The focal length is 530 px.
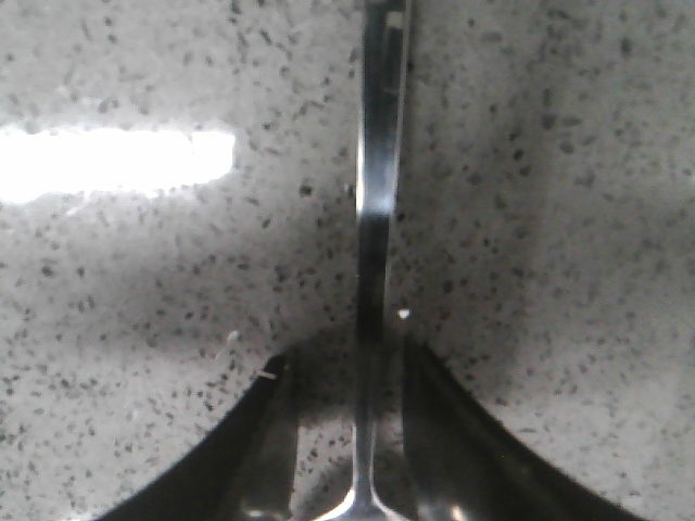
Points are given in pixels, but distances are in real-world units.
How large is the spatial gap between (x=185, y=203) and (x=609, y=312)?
10.1 cm

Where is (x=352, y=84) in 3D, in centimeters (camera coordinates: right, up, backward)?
(0.2, 3.2, -10.3)

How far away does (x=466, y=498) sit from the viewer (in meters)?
0.068

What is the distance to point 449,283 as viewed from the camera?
0.122 m

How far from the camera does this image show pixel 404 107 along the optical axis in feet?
0.348

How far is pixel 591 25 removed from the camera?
0.340 feet

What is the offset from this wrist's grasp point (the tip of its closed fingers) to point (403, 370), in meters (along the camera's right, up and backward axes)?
(0.011, 0.002, -0.013)

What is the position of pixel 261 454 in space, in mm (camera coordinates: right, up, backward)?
(-12, -30, -78)

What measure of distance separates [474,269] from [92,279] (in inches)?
3.27

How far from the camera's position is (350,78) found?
10.3cm

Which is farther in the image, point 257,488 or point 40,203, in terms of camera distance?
point 40,203

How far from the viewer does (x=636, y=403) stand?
0.462 feet

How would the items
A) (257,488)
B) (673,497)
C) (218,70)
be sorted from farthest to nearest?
(673,497)
(218,70)
(257,488)

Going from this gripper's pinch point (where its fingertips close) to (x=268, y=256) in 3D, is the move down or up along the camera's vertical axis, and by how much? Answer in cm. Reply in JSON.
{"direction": "up", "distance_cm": 3.0}

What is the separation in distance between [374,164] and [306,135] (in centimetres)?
1.5

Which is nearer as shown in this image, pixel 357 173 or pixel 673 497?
pixel 357 173

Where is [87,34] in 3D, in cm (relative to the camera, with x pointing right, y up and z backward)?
(-4.6, 3.8, -9.7)

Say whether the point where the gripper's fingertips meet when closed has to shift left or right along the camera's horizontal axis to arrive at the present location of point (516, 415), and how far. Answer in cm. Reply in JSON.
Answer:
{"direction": "right", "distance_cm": 4.1}

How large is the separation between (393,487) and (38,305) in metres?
0.097

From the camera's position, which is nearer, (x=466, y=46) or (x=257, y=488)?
(x=257, y=488)

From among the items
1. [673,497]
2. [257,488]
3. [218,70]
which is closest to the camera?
[257,488]

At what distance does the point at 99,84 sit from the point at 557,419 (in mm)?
132

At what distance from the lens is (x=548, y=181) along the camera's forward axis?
0.377ft

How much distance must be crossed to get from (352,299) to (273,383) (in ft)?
0.100

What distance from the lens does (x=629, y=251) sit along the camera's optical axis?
12.3cm

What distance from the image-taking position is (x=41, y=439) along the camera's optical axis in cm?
12.9

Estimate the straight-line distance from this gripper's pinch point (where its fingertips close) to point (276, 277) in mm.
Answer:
31
